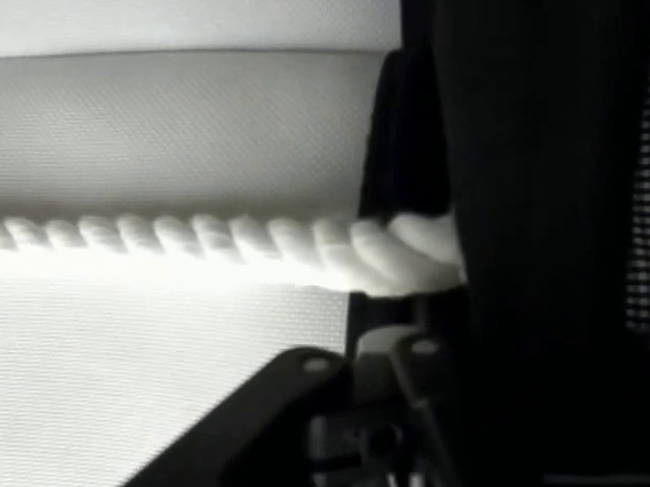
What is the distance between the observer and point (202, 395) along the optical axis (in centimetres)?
21.1

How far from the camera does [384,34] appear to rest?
0.223 metres

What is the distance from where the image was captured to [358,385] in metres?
0.124

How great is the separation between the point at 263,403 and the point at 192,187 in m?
0.106

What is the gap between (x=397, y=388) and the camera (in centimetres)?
11.9

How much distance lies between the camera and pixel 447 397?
0.105m

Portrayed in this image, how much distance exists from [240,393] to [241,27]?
0.456ft

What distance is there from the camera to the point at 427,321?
0.141m

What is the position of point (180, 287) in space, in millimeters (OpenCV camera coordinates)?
(-41, 13, 210)

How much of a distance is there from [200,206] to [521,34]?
0.105m

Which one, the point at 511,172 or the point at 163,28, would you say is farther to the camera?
the point at 163,28

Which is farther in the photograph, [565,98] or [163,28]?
[163,28]

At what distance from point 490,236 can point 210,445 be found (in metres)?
0.067

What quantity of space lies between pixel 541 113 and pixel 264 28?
11.5cm

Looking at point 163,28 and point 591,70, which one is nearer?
point 591,70

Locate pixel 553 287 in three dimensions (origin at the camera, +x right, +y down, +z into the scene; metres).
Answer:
(0.043, 0.008, 0.134)

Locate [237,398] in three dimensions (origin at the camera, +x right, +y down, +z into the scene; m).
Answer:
(-0.013, 0.024, 0.112)

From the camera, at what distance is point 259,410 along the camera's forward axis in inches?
4.27

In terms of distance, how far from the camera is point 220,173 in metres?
0.204

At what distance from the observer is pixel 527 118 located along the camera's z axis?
13.2 cm

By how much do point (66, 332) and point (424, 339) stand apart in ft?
0.413
